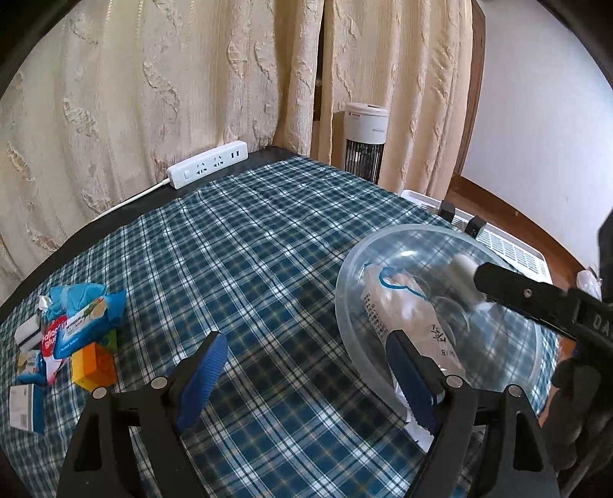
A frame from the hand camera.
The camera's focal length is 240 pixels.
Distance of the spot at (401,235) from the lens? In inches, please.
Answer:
It's roughly 10.1 inches from the lens.
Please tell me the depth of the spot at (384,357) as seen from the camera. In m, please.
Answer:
I'd estimate 0.180 metres.
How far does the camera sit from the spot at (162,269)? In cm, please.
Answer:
Looks like 24.8 centimetres.
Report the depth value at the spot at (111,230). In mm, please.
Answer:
Somewhere near 312 millimetres.
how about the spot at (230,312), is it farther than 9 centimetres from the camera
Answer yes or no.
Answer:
Yes
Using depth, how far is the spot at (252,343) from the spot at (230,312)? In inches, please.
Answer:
About 1.6 inches apart.
